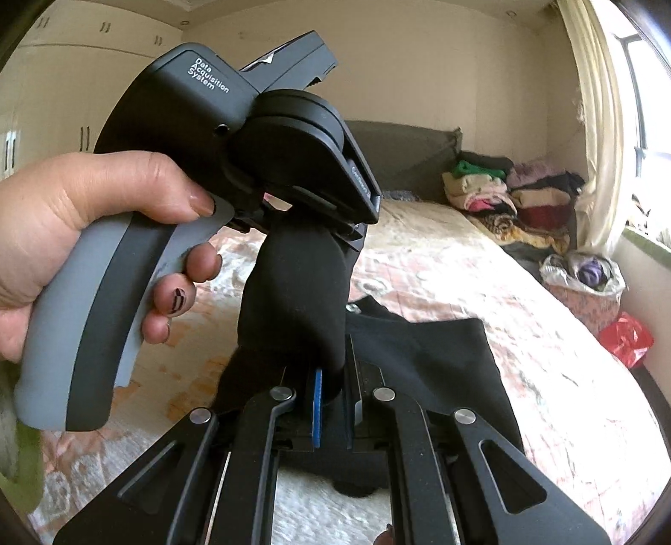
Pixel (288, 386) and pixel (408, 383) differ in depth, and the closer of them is pixel (288, 386).
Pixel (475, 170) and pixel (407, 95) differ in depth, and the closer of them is pixel (475, 170).
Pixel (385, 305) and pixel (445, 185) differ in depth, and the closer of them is pixel (385, 305).
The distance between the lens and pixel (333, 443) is 13.9 cm.
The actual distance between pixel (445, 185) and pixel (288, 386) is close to 195.6 cm.
